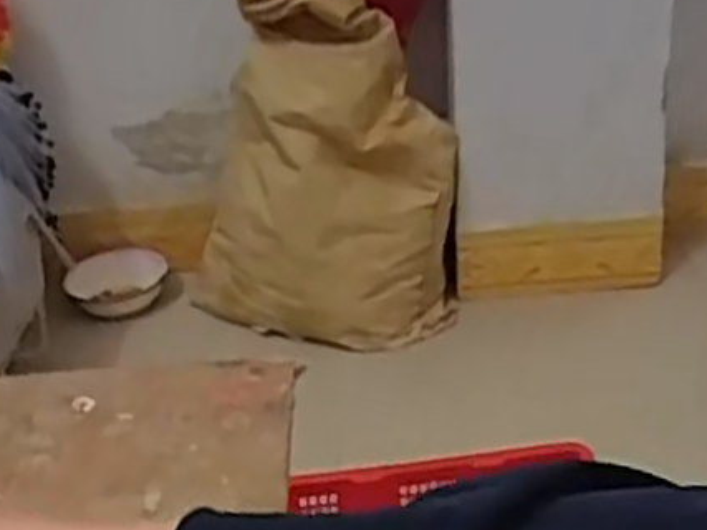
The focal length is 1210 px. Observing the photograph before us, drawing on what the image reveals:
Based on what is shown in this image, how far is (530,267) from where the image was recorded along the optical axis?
200.3cm

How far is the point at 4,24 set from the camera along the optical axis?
169.7 cm

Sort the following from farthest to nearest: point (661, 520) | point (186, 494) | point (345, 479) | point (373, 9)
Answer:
point (373, 9) > point (345, 479) > point (186, 494) > point (661, 520)

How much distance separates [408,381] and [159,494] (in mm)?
1407

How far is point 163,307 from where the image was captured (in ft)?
6.393

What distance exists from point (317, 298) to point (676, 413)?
0.563 metres

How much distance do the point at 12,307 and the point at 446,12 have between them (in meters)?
0.684

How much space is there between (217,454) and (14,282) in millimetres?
1138

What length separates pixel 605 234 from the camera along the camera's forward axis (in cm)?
202.5

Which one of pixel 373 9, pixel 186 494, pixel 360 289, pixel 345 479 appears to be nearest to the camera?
pixel 186 494

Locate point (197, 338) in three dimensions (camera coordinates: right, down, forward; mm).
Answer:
(-252, 119, 1953)

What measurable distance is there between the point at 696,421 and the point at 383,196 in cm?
57.2

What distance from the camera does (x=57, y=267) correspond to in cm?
186.8

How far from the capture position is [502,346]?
1.863 m

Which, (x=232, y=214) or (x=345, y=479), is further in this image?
(x=232, y=214)

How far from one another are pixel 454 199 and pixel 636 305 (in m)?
0.371

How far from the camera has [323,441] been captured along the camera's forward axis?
1843mm

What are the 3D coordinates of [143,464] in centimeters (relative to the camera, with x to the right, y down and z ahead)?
(-8.9, 8.5, 51.0)

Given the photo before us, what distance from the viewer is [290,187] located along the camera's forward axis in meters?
1.730

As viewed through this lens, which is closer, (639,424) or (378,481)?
(378,481)

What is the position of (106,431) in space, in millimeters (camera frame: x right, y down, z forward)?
(-109, 74, 533)

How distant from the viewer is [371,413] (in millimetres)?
1858
